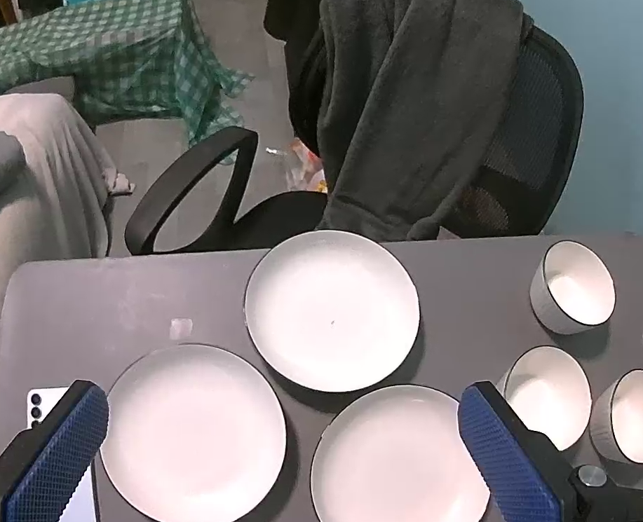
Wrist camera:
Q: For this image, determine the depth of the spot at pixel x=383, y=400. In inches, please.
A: It's 14.0 inches away.
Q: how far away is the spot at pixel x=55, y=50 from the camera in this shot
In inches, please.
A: Depth: 42.2 inches.
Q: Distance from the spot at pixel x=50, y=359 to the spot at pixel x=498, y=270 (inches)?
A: 19.0 inches or so.
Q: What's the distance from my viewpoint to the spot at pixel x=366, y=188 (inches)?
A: The camera is 26.1 inches from the spot at pixel x=366, y=188.
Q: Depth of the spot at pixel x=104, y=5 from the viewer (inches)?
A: The depth is 48.0 inches.
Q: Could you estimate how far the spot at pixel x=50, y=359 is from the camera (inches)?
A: 14.0 inches.
